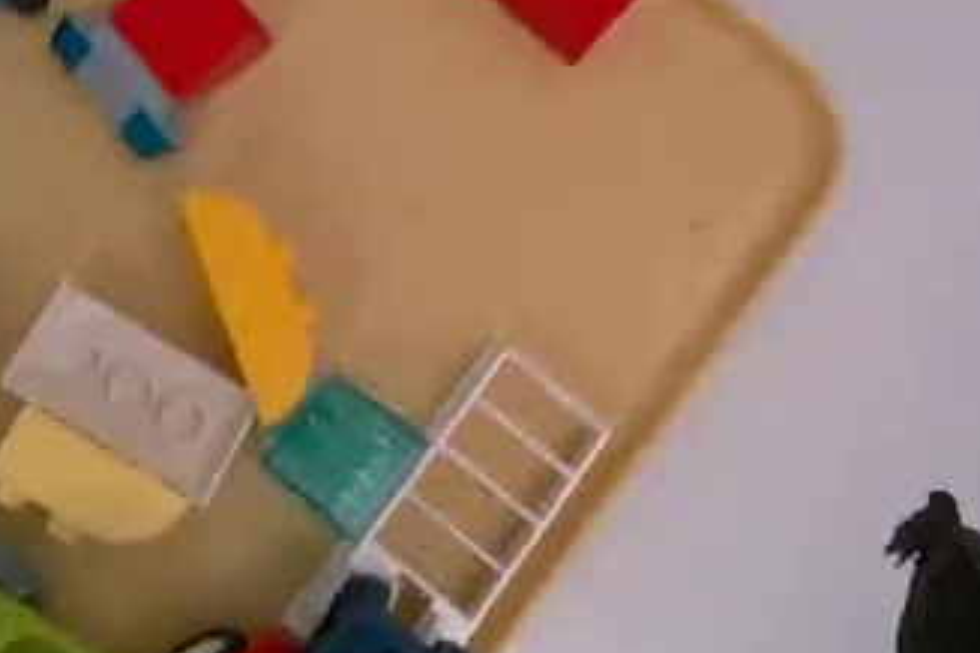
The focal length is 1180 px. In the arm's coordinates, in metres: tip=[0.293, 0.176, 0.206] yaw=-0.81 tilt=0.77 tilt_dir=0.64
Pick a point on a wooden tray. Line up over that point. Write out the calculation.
Wooden tray: pixel (606, 193)
Going straight down, the gripper lands at: (237, 563)
Error right in the picture ≈ 0.111 m
Error up in the picture ≈ 0.107 m
Picture right, in the arm's axes = (cos(yaw), sin(yaw)) = (cos(-0.81), sin(-0.81)) = (0.689, -0.724)
Picture up, in the arm's axes = (-sin(yaw), cos(yaw)) = (0.724, 0.689)
Move = error right × picture right + error up × picture up = 0.111 × (0.689, -0.724) + 0.107 × (0.724, 0.689) = (0.154, -0.007) m
Target = tip + move = (0.293, 0.176) + (0.154, -0.007) = (0.447, 0.169) m
Length of the move = √(0.154² + (-0.007)²) = 0.154 m
Lined up before moving (within 0.02 m)? 0.154 ≥ 0.02, so no
